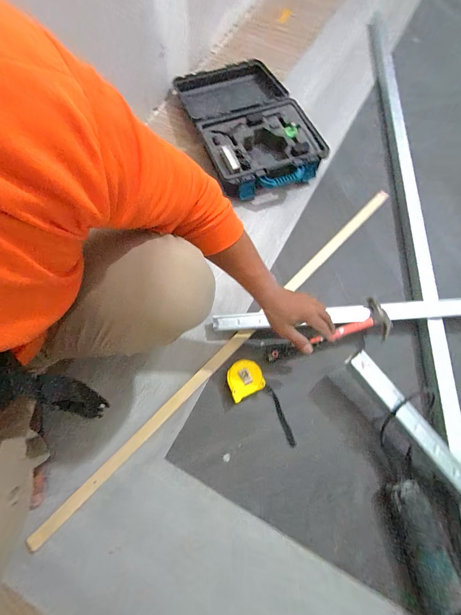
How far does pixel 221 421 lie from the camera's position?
1.969 feet

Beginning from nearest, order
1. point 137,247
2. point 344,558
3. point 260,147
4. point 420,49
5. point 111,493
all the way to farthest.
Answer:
point 137,247 → point 344,558 → point 111,493 → point 260,147 → point 420,49

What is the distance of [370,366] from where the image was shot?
53.2 cm

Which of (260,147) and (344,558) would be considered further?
(260,147)

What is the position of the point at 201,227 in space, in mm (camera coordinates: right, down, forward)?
(-42, -115, 385)

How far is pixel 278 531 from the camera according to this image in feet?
1.702

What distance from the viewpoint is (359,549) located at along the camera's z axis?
496 millimetres

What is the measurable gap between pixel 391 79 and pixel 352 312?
852 millimetres

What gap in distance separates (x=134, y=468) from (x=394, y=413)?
53.3cm

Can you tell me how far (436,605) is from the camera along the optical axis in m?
0.440

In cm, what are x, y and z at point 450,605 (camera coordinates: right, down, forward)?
(35.8, 48.4, 43.7)

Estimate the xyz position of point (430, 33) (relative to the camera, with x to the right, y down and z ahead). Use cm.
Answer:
(93.6, -127.9, 125.5)

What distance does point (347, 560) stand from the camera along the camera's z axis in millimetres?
493

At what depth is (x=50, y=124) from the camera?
0.521 feet

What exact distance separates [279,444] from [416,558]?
287 millimetres

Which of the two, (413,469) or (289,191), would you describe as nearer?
(413,469)

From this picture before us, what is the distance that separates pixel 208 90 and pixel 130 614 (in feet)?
4.608

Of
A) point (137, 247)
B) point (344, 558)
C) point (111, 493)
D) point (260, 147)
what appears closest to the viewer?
point (137, 247)

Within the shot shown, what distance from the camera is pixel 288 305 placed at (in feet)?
1.582

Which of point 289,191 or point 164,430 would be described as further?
point 289,191

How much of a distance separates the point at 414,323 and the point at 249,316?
1.330ft

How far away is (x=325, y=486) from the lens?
0.551m

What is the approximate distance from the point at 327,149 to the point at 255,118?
246 millimetres
